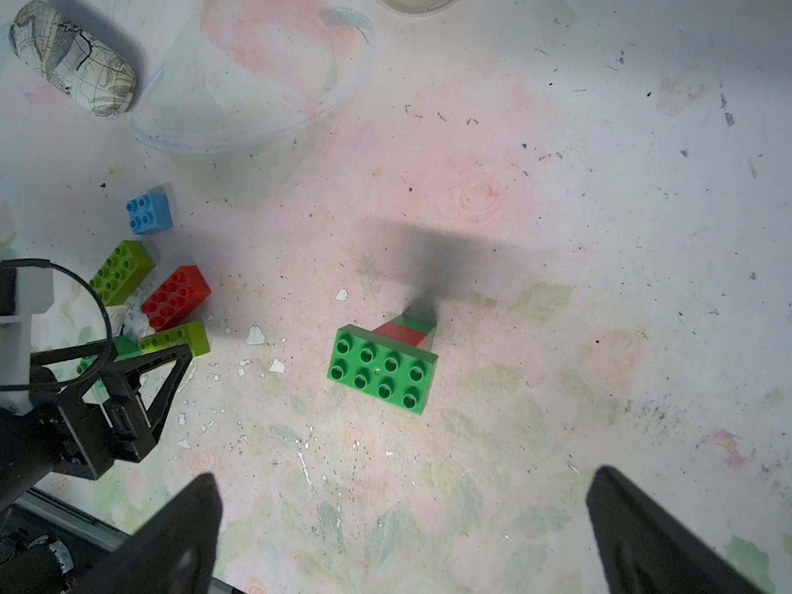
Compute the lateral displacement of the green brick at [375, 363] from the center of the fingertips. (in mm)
It comes to 15 millimeters left.

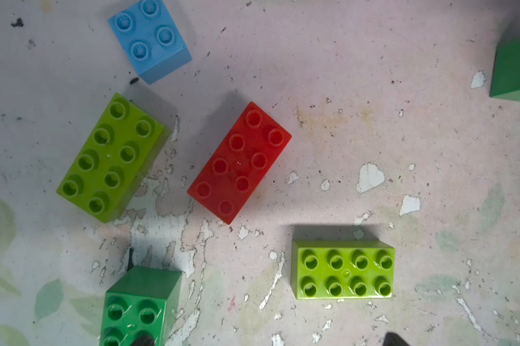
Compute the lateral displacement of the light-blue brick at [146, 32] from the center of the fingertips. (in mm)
It comes to 67 millimeters left.

